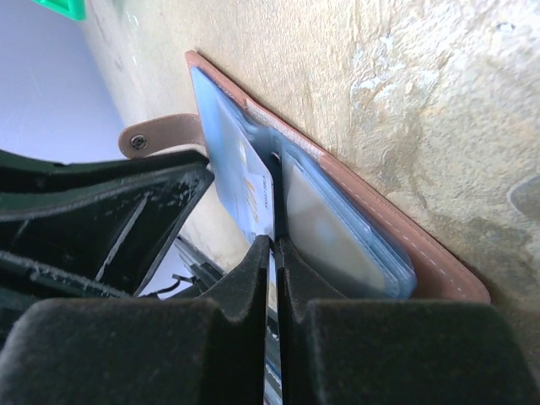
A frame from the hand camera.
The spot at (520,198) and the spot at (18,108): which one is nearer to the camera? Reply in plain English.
Comparing the spot at (520,198) and the spot at (18,108), the smaller distance from the camera belongs to the spot at (520,198).
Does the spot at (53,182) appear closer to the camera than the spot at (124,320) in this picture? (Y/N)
N.
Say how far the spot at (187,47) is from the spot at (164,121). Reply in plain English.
The distance separating the spot at (187,47) and the spot at (164,121) is roughly 4.3 cm.
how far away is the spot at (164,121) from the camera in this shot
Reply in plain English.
In camera coordinates, the spot at (164,121) has a depth of 19.0 cm.
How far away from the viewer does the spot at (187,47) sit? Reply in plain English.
From where the picture was taken, the spot at (187,47) is about 16.8 cm away.
